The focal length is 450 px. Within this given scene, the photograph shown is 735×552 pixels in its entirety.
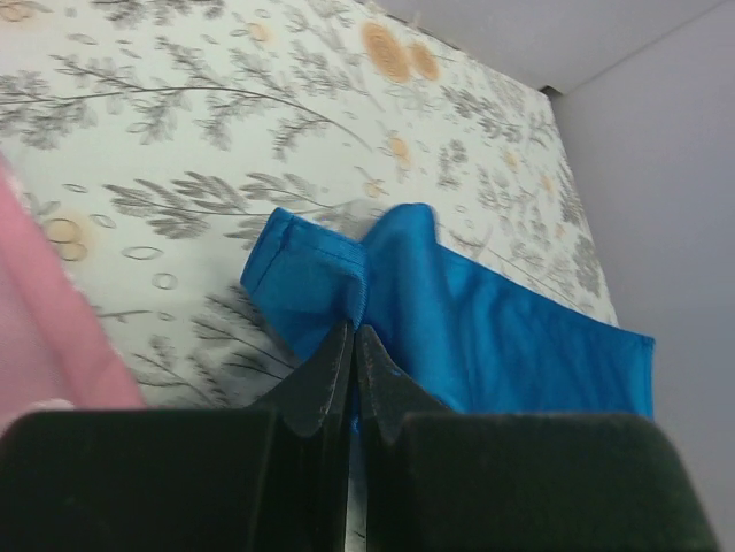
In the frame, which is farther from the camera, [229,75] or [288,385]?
[229,75]

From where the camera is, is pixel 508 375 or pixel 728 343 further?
pixel 728 343

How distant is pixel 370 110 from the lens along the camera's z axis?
0.812 ft

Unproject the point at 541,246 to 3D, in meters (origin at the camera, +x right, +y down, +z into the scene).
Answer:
(0.142, -0.026, 0.349)

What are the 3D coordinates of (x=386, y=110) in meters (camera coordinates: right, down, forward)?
(0.016, -0.097, 0.258)

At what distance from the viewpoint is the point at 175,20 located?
0.582ft

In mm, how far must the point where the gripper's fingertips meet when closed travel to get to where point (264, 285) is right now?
34

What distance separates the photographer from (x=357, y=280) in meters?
0.14

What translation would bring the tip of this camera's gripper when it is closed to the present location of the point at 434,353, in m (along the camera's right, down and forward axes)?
(0.029, 0.009, 0.016)

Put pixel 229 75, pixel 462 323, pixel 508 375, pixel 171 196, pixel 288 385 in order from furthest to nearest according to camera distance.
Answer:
pixel 508 375, pixel 462 323, pixel 229 75, pixel 171 196, pixel 288 385

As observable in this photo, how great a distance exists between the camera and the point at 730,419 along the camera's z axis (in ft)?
1.30

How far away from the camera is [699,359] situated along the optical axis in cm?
41.0

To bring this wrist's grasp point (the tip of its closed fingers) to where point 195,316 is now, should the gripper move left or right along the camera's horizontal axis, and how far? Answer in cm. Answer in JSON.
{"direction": "left", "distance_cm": 5.4}

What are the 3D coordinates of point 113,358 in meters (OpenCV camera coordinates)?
(-0.069, 0.022, 0.126)

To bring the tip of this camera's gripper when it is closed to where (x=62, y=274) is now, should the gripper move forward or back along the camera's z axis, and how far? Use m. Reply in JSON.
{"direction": "back", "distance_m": 0.026}

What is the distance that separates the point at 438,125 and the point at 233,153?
0.16m

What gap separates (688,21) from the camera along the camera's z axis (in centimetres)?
40.8

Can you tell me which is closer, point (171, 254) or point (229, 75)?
point (171, 254)

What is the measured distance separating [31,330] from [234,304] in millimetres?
63

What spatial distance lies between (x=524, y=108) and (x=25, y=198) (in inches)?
15.34

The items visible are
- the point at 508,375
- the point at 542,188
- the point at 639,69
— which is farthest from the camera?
the point at 639,69

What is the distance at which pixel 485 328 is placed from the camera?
260 millimetres

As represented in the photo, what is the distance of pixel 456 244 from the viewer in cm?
26.9

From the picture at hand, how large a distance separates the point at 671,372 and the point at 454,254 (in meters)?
0.32

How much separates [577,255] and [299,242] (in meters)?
0.33

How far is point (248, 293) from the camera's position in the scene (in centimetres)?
15.3

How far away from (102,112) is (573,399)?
12.60 inches
